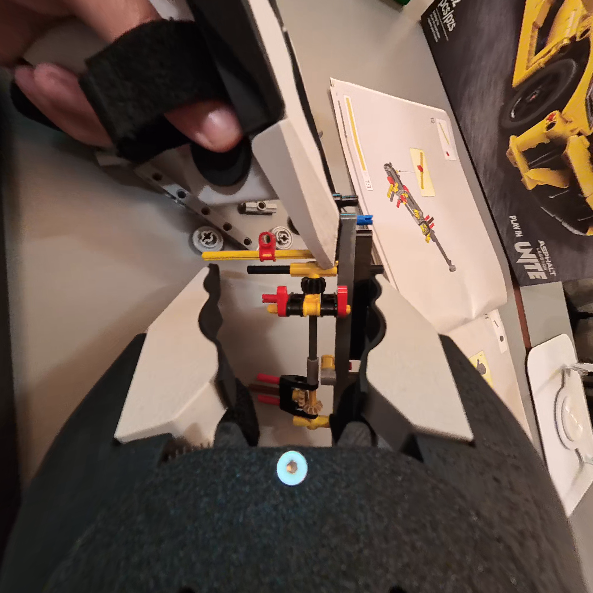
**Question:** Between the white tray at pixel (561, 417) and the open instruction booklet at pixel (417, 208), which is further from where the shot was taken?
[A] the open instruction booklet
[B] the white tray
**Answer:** [B]

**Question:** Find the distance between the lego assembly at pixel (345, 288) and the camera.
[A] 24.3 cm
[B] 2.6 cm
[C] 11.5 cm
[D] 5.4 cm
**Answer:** [C]

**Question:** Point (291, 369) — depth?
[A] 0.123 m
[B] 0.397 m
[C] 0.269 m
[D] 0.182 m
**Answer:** [D]

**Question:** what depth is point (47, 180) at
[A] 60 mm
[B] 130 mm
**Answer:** [B]

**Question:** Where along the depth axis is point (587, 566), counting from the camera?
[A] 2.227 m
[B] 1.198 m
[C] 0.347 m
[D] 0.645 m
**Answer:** [C]

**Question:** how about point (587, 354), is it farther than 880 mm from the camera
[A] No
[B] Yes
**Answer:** [B]

